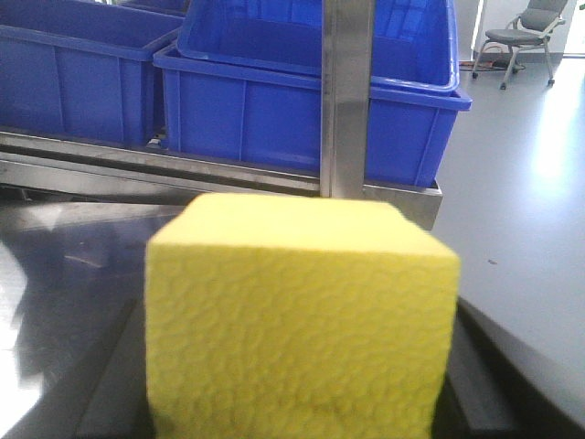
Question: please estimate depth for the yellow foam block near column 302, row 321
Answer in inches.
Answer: ~3.2 in

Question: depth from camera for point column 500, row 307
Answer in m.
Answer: ~1.631 m

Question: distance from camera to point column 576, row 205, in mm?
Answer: ~2349 mm

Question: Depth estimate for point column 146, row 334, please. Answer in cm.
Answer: ~8.2 cm

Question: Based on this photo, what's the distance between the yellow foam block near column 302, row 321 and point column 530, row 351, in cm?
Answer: ~4.5 cm

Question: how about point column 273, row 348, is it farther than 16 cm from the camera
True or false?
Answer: false

